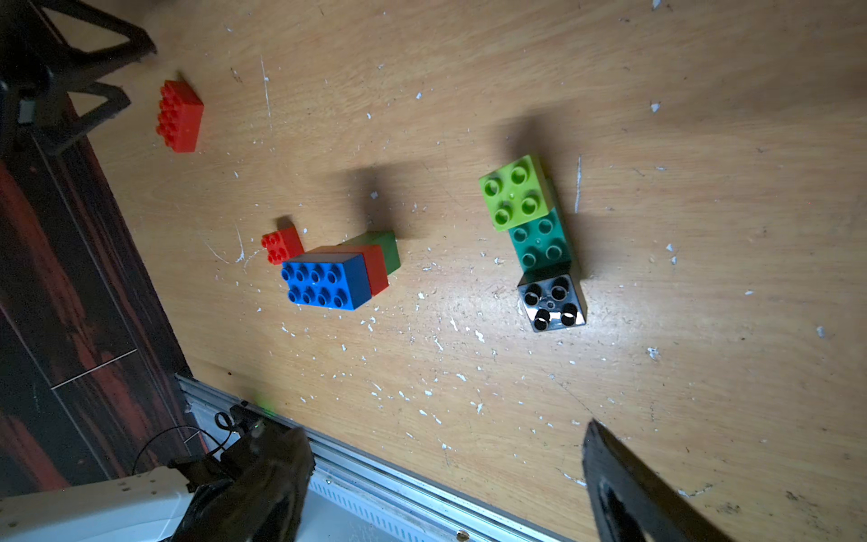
Measured from the fingertips, the lime brick at (516, 189) is 0.12 m away.
